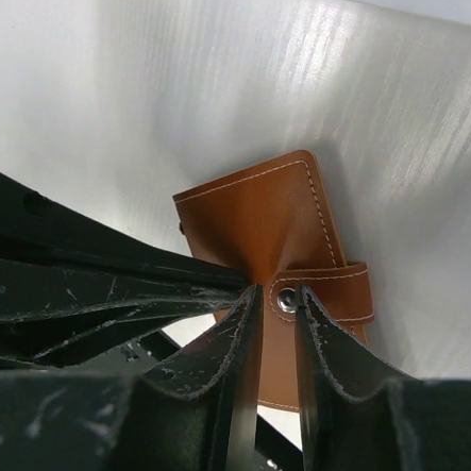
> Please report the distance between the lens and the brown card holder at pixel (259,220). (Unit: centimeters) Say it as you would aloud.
Sixteen centimetres.
